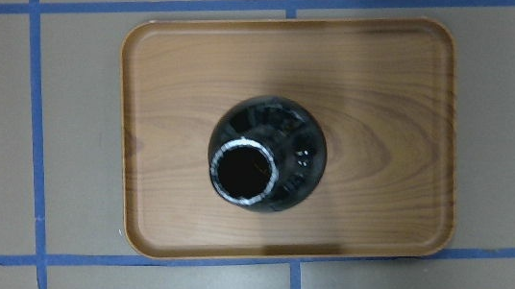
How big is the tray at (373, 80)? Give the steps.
Actual size: about 31.4 cm
Opposite edges: (123, 140), (454, 137)
Size in pixels = sqrt((454 - 123)^2 + (140 - 137)^2) = 331 px
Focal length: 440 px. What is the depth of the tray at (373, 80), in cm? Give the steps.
Distance = focal length * actual size / size in pixels = 440 * 31.4 / 331 = 41.7 cm
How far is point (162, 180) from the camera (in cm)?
42.2
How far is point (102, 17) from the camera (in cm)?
41.9
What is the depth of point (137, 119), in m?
0.420
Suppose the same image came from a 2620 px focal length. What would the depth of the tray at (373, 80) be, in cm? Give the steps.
Distance = focal length * actual size / size in pixels = 2620 * 31.4 / 331 = 248.5 cm
